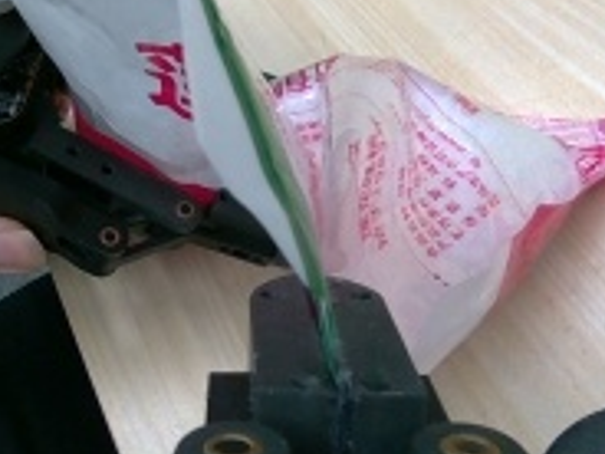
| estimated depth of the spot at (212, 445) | 71 millimeters |
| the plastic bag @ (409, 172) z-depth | 172 millimeters |
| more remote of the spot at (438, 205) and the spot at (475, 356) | the spot at (475, 356) |
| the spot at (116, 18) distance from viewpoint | 152 millimeters |
